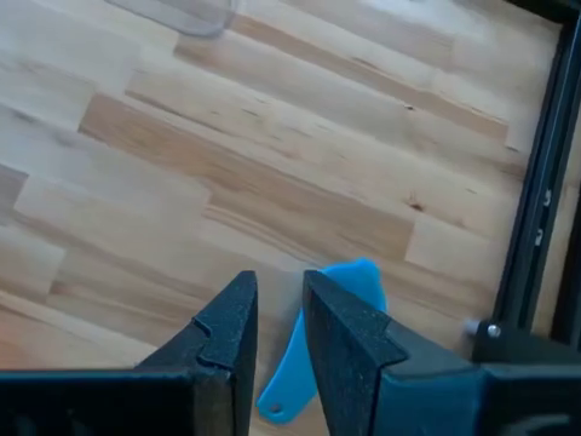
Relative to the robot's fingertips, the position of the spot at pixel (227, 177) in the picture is higher.
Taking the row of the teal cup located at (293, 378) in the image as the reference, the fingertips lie above it.
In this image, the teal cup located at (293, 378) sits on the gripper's right.
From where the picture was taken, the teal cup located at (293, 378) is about 28.6 cm away.
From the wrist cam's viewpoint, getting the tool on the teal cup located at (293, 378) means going down.
